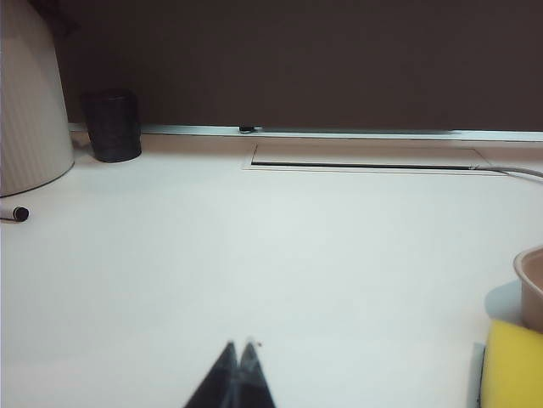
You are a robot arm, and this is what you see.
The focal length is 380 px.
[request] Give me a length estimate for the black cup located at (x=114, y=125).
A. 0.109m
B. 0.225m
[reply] A
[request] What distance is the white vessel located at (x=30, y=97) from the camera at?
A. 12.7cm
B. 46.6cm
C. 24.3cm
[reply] B
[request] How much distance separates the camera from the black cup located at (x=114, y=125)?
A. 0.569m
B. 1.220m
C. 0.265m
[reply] A
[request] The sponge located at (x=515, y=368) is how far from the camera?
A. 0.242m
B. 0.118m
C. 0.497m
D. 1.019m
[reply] A
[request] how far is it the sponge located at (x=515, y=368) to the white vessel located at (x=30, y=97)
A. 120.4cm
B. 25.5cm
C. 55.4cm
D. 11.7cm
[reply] C
